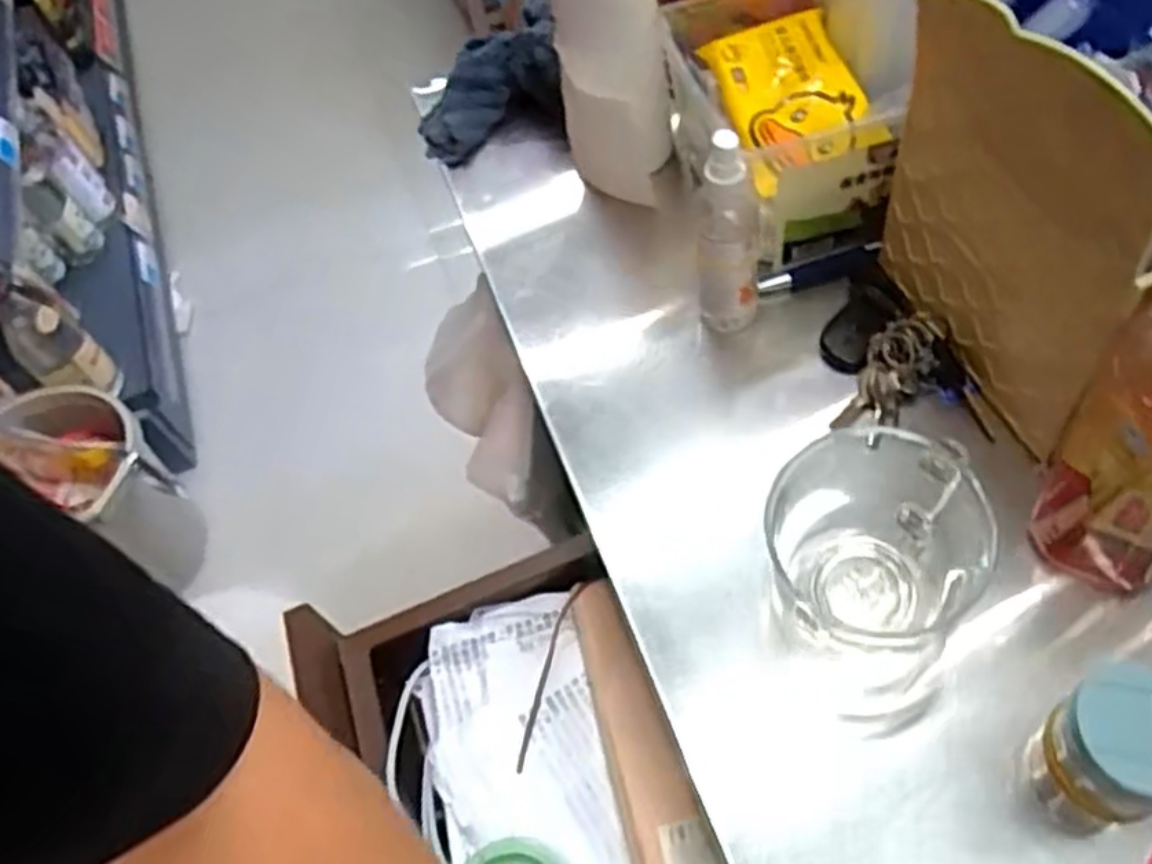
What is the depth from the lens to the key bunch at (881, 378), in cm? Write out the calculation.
Edges: (936, 320), (832, 431)
Physical size across the line of sight ≈ 9.0 cm
Size in pixels = sqrt((936 - 832)^2 + (431 - 320)^2) = 152 px
Focal length ≈ 920 px
Distance = focal length * physical size / size in pixels = 920 * 9.0 / 152 = 54.5 cm
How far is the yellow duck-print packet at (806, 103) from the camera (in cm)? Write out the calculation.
Edges: (759, 23), (824, 160)
Physical size across the line of sight ≈ 9.4 cm
Size in pixels = sqrt((824 - 759)^2 + (160 - 23)^2) = 152 px
Distance = focal length * physical size / size in pixels = 920 * 9.4 / 152 = 56.9 cm
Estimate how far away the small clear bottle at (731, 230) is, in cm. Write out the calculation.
Edges: (728, 128), (727, 334)
Physical size across the line of sight ≈ 11.9 cm
Size in pixels = sqrt((728 - 727)^2 + (334 - 128)^2) = 206 px
Distance = focal length * physical size / size in pixels = 920 * 11.9 / 206 = 53.1 cm
